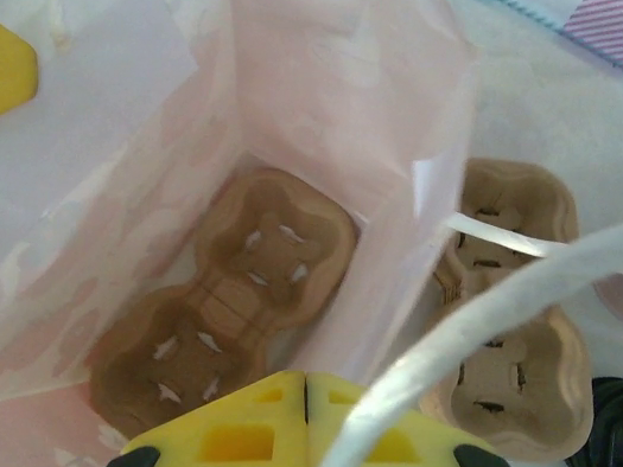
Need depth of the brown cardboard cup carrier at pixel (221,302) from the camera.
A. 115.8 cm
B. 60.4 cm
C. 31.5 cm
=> C
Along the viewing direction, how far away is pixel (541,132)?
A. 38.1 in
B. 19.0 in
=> B
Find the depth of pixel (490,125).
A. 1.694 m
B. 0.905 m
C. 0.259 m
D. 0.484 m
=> D
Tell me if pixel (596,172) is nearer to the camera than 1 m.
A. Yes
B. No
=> A
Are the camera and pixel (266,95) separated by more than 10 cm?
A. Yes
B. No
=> A
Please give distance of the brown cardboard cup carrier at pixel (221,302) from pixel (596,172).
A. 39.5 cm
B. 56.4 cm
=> A
